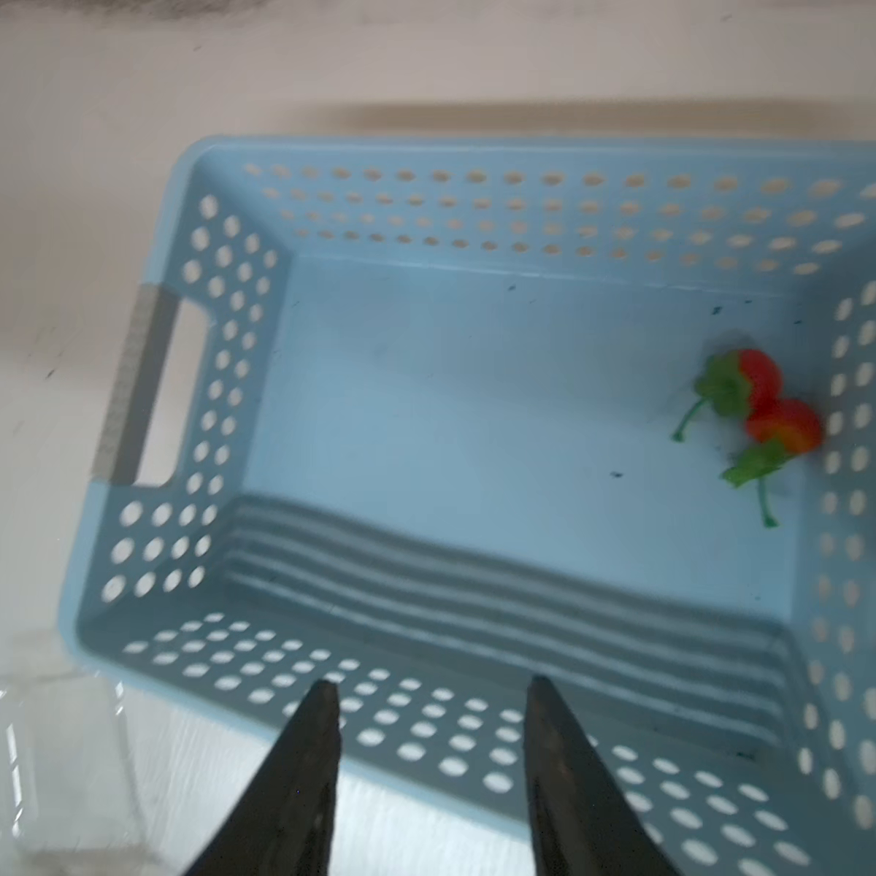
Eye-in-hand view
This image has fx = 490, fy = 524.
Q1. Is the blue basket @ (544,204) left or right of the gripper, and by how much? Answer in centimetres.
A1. right: 5 cm

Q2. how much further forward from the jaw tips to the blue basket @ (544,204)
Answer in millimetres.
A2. roughly 165 mm

